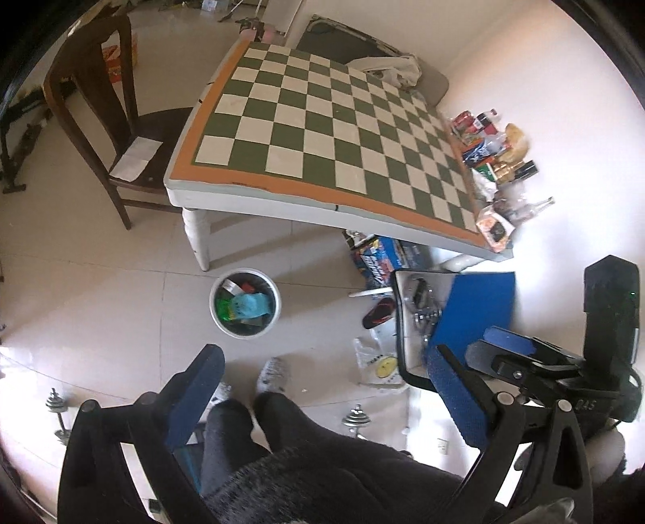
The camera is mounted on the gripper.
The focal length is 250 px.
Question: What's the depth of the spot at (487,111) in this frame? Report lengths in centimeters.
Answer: 76.7

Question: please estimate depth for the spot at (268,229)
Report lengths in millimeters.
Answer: 1214

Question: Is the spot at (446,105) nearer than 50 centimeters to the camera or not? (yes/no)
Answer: No

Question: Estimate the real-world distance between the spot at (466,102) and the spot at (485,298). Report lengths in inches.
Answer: 41.8

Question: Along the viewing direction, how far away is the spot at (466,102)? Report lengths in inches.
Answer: 37.4

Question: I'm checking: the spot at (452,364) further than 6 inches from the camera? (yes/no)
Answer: No

